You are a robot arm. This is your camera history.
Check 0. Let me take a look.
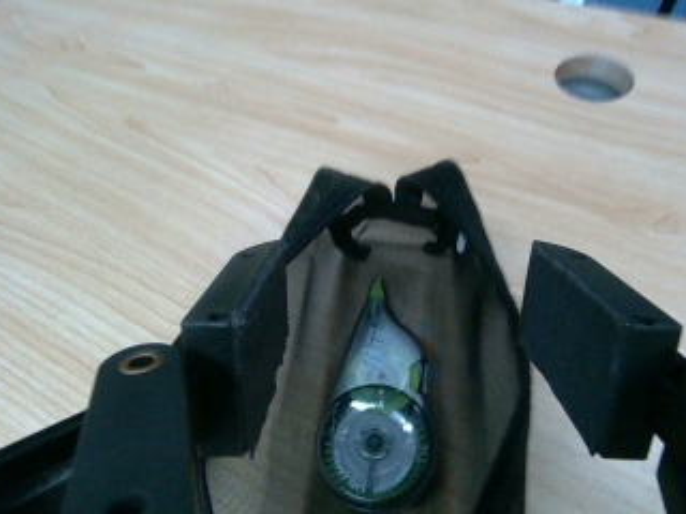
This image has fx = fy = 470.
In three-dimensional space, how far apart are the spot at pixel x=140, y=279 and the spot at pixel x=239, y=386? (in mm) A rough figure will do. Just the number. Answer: 208
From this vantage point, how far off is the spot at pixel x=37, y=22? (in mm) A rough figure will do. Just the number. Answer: 435
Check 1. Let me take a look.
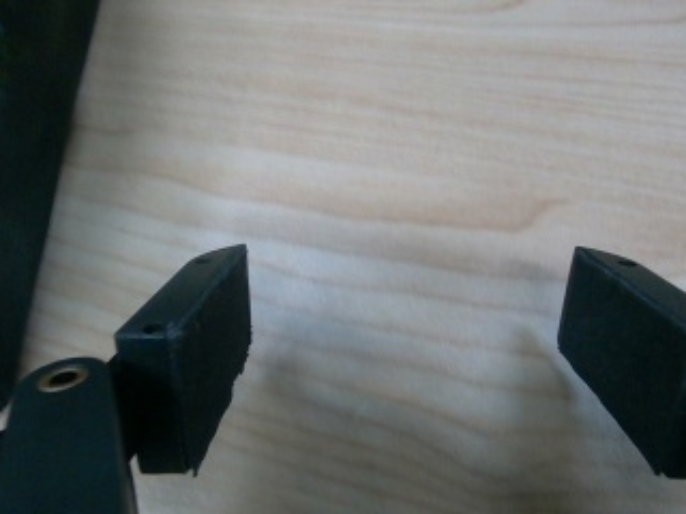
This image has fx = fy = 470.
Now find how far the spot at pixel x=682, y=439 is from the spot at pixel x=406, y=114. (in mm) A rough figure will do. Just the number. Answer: 115
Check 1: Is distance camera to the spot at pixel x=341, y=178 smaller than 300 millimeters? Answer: yep
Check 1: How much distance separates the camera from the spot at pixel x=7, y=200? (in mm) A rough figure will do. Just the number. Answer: 131
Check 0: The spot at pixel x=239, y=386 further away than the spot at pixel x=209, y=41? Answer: nope
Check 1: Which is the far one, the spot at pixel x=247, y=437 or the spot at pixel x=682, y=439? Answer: spot at pixel x=247, y=437
